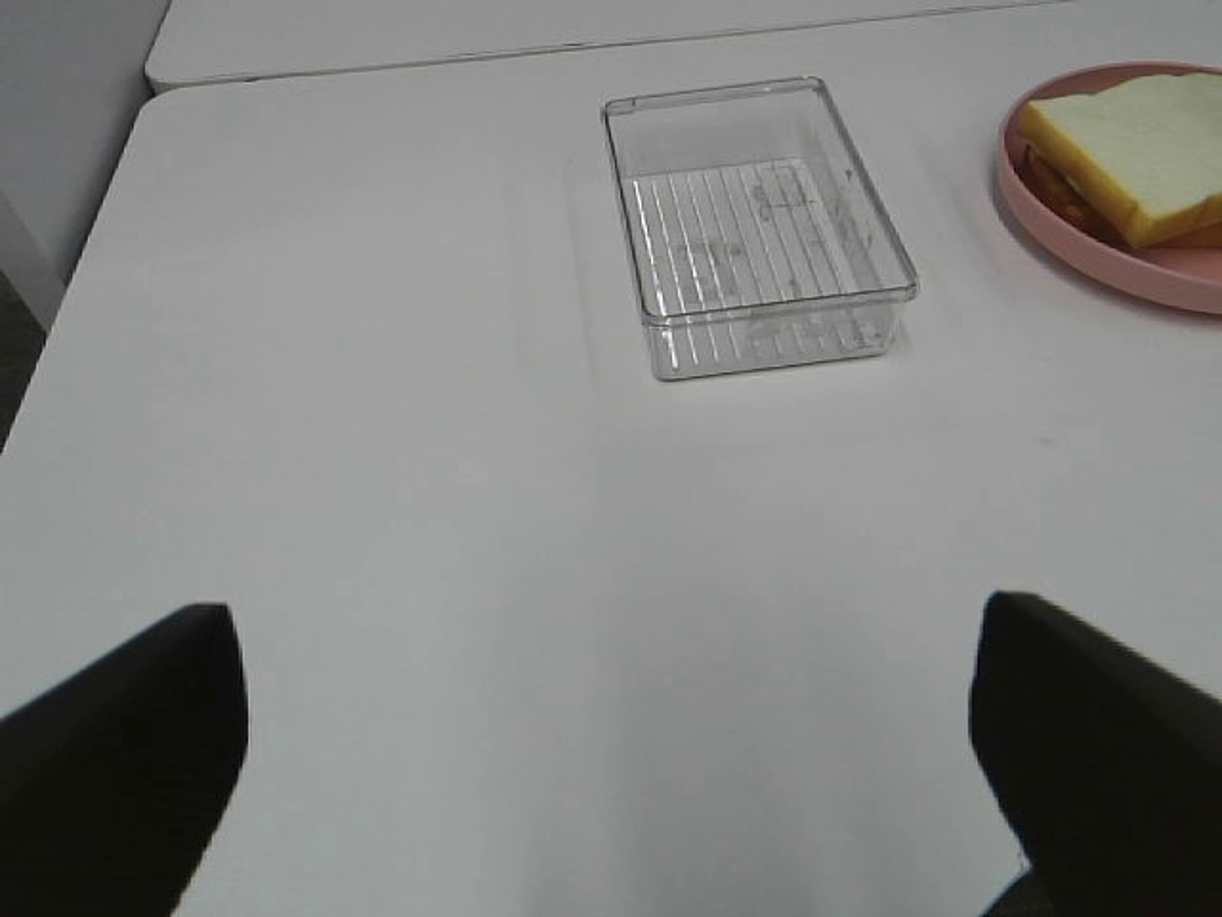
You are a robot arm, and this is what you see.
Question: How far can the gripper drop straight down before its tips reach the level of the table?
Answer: around 244 mm

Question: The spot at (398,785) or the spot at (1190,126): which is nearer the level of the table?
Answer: the spot at (398,785)

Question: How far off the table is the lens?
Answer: around 357 mm

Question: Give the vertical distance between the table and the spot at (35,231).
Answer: around 22 mm

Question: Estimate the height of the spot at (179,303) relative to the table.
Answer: around 0 mm

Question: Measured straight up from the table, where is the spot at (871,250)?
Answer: around 26 mm

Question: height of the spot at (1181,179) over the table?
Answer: around 36 mm

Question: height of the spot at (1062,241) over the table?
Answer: around 18 mm

